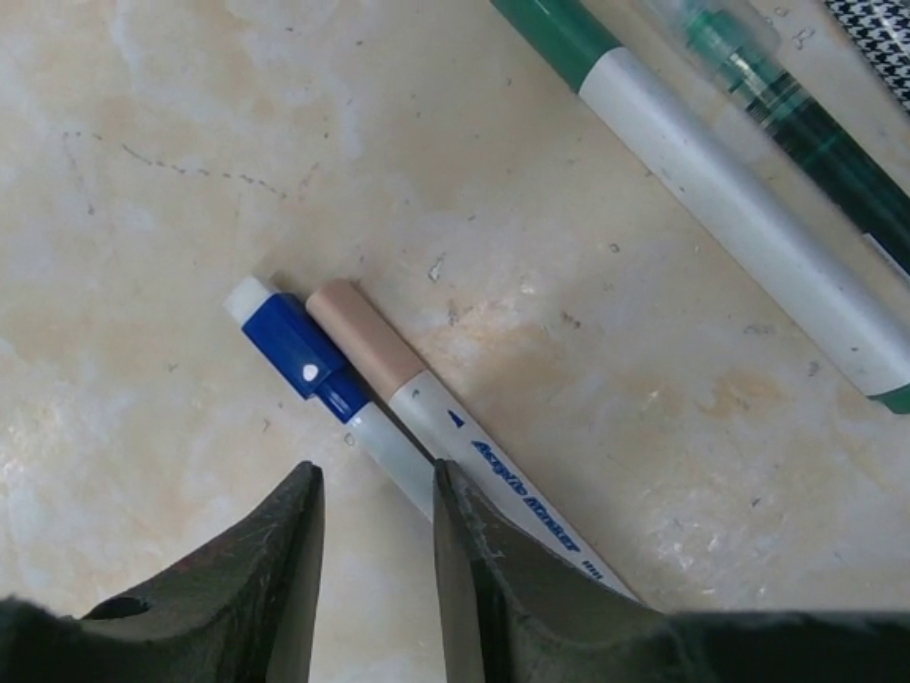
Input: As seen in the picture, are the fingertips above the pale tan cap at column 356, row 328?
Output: no
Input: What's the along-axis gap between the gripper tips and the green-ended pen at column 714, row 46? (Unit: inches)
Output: 2.3
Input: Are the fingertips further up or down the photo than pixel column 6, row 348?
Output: down
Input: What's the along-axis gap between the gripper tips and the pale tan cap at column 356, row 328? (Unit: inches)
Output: 1.3
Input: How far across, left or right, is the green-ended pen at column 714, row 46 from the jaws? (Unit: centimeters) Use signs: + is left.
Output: -6.8
